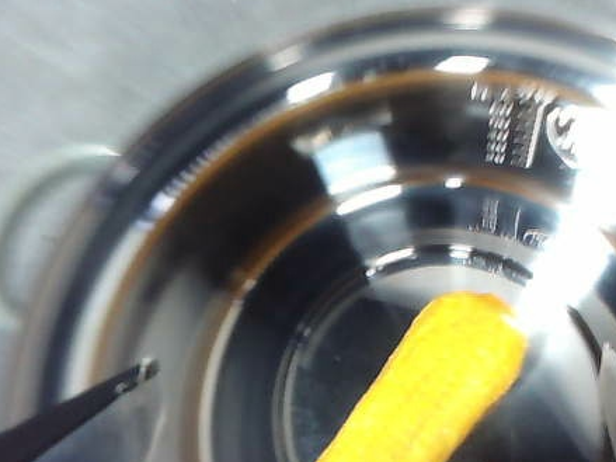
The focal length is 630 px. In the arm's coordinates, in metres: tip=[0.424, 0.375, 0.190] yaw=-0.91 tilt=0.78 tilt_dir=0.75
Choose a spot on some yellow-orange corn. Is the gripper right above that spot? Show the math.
Yellow-orange corn: pixel (403, 447)
Spot straight below the gripper: (405, 431)
Error right in the image ~ 0.000 m
Error up in the image ~ -0.005 m
Image right, in the arm's axes = (cos(yaw), sin(yaw)) = (cos(-0.91), sin(-0.91)) = (0.614, -0.790)
Image up, in the arm's axes = (-sin(yaw), cos(yaw)) = (0.790, 0.614)
Move = error right * image right + error up * image up = 0.000 * (0.614, -0.790) + (-0.005) * (0.790, 0.614) = (-0.004, -0.003) m
New position = tip + move = (0.424, 0.375) + (-0.004, -0.003) = (0.420, 0.372) m
Length of the move = sqrt((-0.004)**2 + (-0.003)**2) = 0.005 m
Lined up (within 0.02 m)? 0.005 < 0.02, so yes
